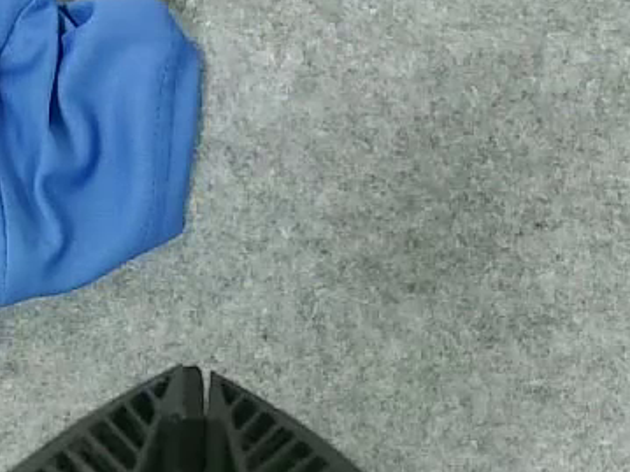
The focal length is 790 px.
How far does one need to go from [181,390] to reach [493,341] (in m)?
0.184

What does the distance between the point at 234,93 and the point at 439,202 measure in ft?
0.271

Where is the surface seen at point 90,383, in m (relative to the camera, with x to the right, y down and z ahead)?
(-0.076, 0.050, 0.263)

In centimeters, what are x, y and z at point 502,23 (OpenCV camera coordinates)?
(6.8, -7.7, 30.1)

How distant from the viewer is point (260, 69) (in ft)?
0.934

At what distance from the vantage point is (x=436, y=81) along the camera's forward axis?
0.295m

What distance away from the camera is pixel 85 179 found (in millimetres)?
255

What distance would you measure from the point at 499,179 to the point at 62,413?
0.174 metres

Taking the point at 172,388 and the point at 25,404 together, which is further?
the point at 25,404

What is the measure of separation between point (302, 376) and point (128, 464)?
169 mm

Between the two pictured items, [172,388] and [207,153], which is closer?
[172,388]

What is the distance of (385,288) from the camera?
0.284 metres

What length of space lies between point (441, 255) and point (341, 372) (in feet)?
0.180

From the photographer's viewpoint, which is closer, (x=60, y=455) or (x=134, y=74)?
(x=60, y=455)

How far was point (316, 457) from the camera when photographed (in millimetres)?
107

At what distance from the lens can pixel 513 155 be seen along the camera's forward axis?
0.974ft

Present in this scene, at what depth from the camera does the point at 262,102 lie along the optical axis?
0.930 ft

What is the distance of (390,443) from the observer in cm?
27.8

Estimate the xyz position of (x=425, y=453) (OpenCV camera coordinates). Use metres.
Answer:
(0.038, 0.075, 0.279)

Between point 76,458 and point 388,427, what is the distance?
0.618 feet

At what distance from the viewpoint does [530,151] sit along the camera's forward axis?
0.978ft
